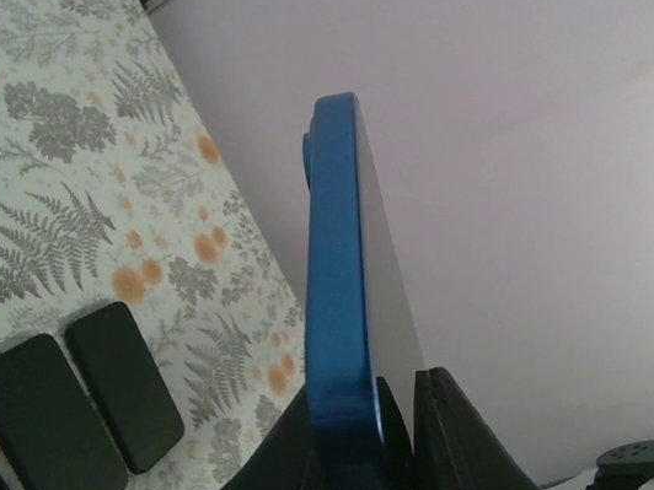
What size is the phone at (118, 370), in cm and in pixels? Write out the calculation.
Real size ≈ 14.6 cm
Edges: (91, 314), (161, 458)
Apparent size = sqrt((161 - 91)^2 + (458 - 314)^2) = 160 px
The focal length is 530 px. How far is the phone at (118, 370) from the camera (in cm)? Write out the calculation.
Distance = focal length * real size / apparent size = 530 * 14.6 / 160 = 48.4 cm
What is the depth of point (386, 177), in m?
0.83
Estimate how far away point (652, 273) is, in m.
0.78
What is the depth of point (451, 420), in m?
0.07
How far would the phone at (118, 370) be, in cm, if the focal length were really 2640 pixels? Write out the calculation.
Distance = focal length * real size / apparent size = 2640 * 14.6 / 160 = 240.9 cm
